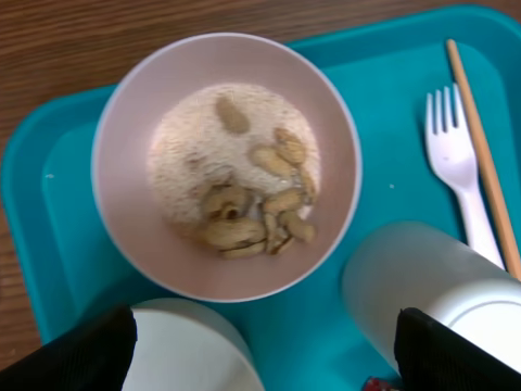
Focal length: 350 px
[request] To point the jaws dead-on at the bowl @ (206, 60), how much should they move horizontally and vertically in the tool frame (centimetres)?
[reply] left 2.7 cm, up 5.7 cm
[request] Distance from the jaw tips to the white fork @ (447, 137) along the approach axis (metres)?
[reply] 0.121 m
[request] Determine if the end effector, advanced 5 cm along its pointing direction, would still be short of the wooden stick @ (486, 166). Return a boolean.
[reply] true
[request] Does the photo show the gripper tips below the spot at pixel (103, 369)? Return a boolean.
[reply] false
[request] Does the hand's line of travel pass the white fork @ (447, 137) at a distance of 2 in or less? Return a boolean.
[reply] false
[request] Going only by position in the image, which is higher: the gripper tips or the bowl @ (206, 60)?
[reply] the bowl @ (206, 60)
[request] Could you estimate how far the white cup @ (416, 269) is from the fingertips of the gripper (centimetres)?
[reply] 8.8 cm
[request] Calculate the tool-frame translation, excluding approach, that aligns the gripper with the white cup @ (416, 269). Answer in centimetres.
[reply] right 6.6 cm, down 2.4 cm
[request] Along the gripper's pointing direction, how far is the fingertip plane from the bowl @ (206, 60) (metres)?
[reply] 0.105 m
